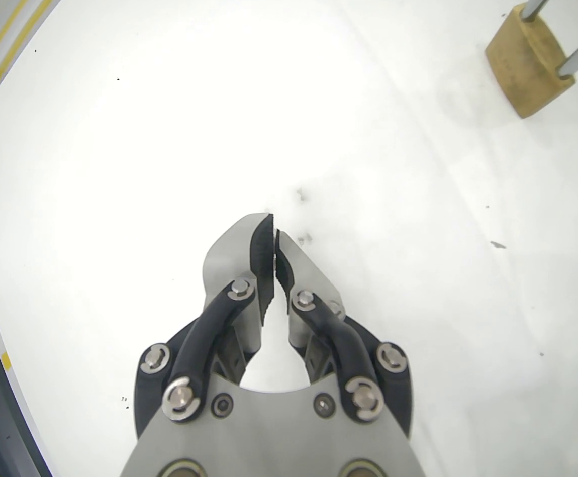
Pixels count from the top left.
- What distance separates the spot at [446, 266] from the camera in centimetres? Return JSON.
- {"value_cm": 13.5}
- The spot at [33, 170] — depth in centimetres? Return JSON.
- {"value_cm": 23.0}
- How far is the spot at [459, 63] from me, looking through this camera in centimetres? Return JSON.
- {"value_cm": 13.2}
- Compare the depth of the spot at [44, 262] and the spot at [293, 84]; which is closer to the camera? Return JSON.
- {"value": "spot at [293, 84]"}
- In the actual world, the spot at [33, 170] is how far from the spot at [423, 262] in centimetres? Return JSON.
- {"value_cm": 37.1}
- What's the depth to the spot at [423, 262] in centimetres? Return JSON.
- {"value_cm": 13.8}
